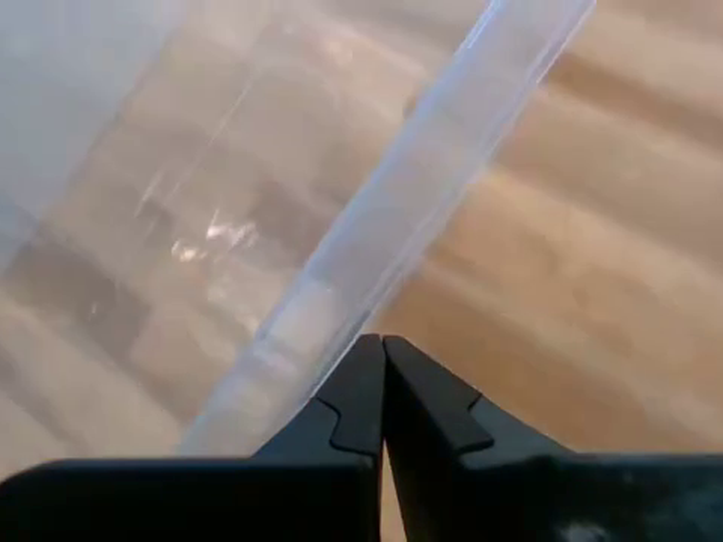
Distance of the spot at pixel (276, 362) from the lens?
Answer:
Somewhere near 9.1 inches.
Distance, the spot at pixel (609, 392) to the spot at pixel (636, 295)?
Answer:
About 1.6 inches.
Which has the lower depth value, the spot at pixel (609, 392) or the spot at pixel (295, 137)?
Answer:
I'd say the spot at pixel (609, 392).
how far away is the spot at pixel (238, 185) from the camera in this shot
Answer:
Approximately 9.9 inches.
Could you check if the spot at pixel (428, 229) is closer to the camera than 4 inches? (yes/no)
Answer:
no
What distance separates the spot at pixel (208, 97) from the camera?
Answer:
I'd estimate 10.4 inches.
At what distance from the camera does the spot at pixel (636, 295) appear?
Answer:
Looks like 8.1 inches.
